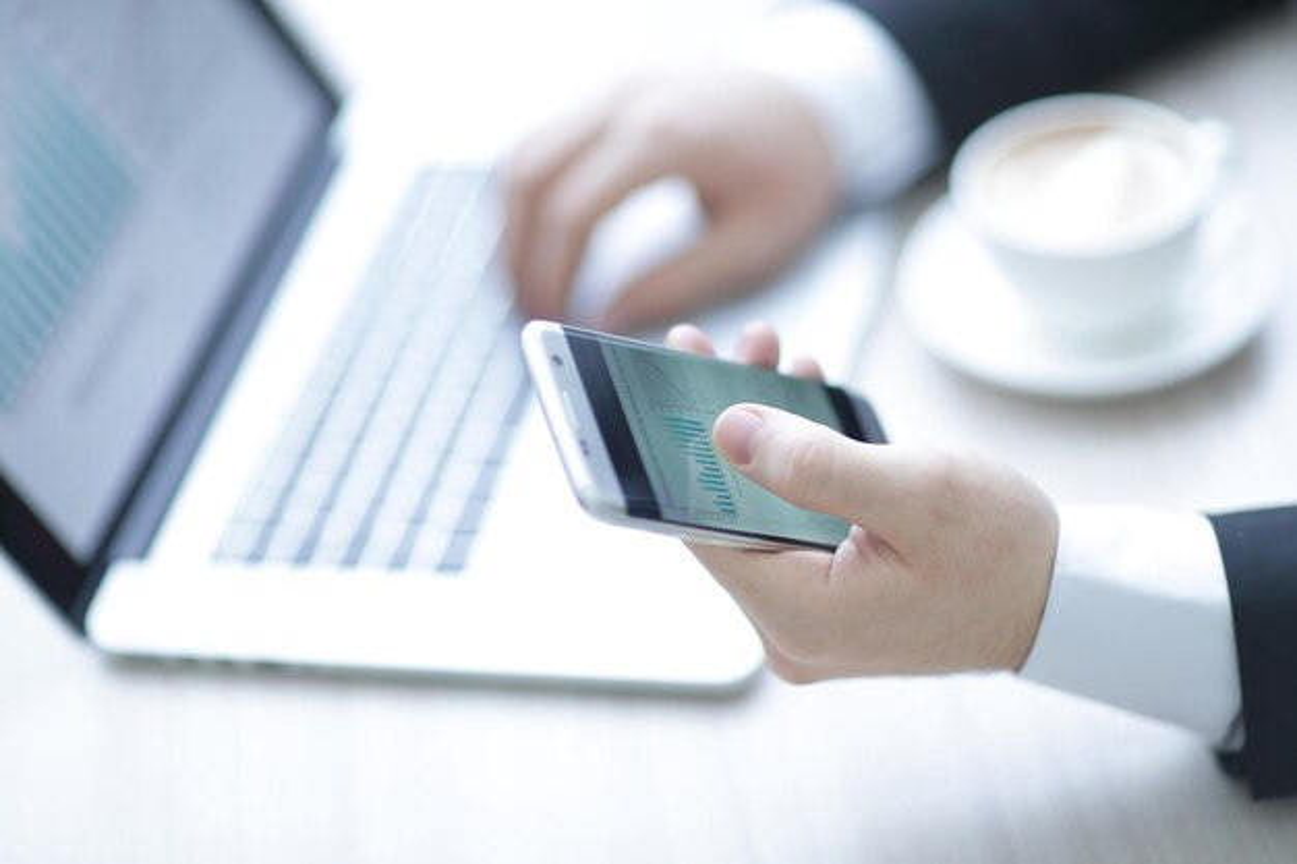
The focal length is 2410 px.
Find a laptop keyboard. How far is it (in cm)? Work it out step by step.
Pixel: (398, 405)
Edge pixels: (328, 562), (485, 177)
Size in the image = √((485 - 328)² + (562 - 177)²) = 416 px
Real size ≈ 17.4 cm
Distance from the camera = focal length · real size / size in the image = 2410 · 17.4 / 416 = 100.8 cm
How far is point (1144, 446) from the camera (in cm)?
92.3
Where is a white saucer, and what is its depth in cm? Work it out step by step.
Pixel: (1076, 371)
Edge pixels: (906, 313), (1275, 301)
Size in the image = √((1275 - 906)² + (313 - 301)²) = 369 px
Real size ≈ 14.9 cm
Distance from the camera = focal length · real size / size in the image = 2410 · 14.9 / 369 = 97.3 cm
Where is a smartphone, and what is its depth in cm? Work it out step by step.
Pixel: (668, 438)
Edge pixels: (527, 367), (846, 525)
Size in the image = √((846 - 527)² + (525 - 367)²) = 356 px
Real size ≈ 11.6 cm
Distance from the camera = focal length · real size / size in the image = 2410 · 11.6 / 356 = 78.5 cm
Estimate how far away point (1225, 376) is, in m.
0.94
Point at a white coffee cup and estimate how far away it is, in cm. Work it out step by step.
Pixel: (1092, 208)
Edge pixels: (956, 160), (1200, 247)
Size in the image = √((1200 - 956)² + (247 - 160)²) = 259 px
Real size ≈ 10.3 cm
Distance from the camera = focal length · real size / size in the image = 2410 · 10.3 / 259 = 95.8 cm
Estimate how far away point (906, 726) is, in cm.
85.4
